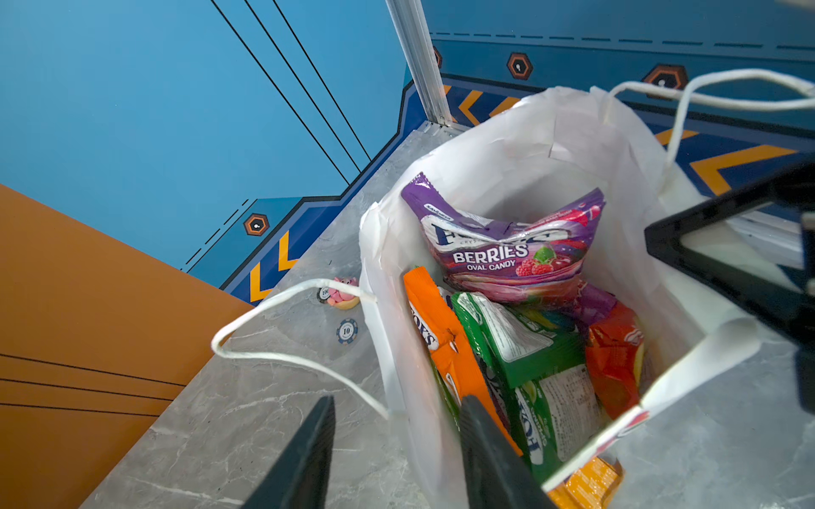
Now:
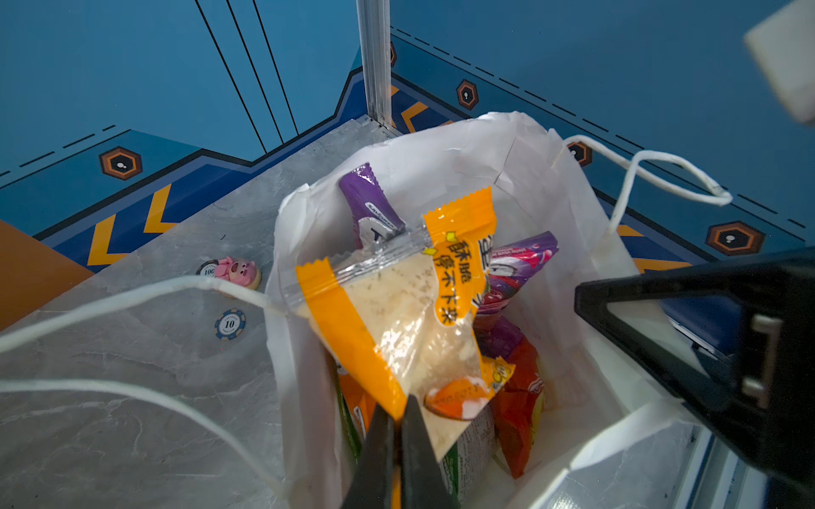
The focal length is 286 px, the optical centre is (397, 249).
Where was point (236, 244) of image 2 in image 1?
[340, 265]
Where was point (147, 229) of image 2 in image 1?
[280, 268]
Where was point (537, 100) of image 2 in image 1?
[599, 43]
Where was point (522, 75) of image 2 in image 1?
[574, 24]
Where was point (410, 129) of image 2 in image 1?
[470, 118]
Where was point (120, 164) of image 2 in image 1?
[256, 225]
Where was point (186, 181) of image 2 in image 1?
[298, 225]
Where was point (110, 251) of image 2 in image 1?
[261, 289]
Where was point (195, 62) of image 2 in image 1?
[285, 134]
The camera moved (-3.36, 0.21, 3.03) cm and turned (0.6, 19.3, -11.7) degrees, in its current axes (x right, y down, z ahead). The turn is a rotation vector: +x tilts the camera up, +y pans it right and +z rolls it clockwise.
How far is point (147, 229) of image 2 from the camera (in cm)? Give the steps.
Match in image 1: (280, 268)
Lens distortion: small
Corrected for the turn = (280, 268) rotated by (-0.6, -19.3, 11.7) degrees = (142, 235)
Shift in y = 235 - 229 = 6 px, too small to triangulate
Estimated depth ≈ 47.1 cm
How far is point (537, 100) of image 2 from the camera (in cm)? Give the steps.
Match in image 1: (599, 43)
Lens distortion: small, but non-square pixels can throw off triangulation
Estimated depth ≈ 41.0 cm
